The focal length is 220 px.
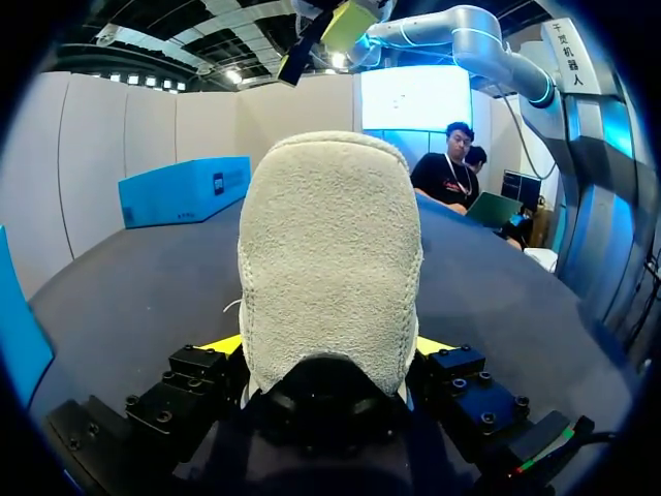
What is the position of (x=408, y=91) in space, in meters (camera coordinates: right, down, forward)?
(0.703, -1.416, 1.431)

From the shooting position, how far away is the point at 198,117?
186.9 centimetres

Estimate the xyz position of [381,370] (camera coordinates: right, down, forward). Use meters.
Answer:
(0.017, 0.037, 0.061)

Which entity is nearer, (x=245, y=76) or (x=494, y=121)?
(x=494, y=121)

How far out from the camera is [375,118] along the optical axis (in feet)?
5.79

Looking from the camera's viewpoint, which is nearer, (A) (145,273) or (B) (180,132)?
(A) (145,273)

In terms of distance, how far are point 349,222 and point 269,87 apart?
2855mm

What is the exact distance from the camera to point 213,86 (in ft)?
12.65

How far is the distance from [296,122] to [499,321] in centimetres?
254.4

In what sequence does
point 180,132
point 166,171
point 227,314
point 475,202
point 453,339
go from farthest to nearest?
point 180,132, point 475,202, point 166,171, point 227,314, point 453,339

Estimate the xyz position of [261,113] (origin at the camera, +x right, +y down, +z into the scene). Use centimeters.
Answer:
(-79.3, -167.5, 214.0)

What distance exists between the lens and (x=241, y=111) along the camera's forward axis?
7.101 ft

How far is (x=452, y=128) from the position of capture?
3.676 feet

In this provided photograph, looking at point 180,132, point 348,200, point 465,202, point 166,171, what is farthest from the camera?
point 180,132

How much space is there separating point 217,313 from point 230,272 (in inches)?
2.95

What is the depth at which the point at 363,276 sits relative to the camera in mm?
58

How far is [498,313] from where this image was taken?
15.8 centimetres

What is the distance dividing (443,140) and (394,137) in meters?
0.48

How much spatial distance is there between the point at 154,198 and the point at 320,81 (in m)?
2.33

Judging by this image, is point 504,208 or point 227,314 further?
point 504,208

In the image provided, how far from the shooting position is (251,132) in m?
2.26

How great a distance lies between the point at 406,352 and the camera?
6.4 centimetres

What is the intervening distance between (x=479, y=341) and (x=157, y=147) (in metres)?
2.76
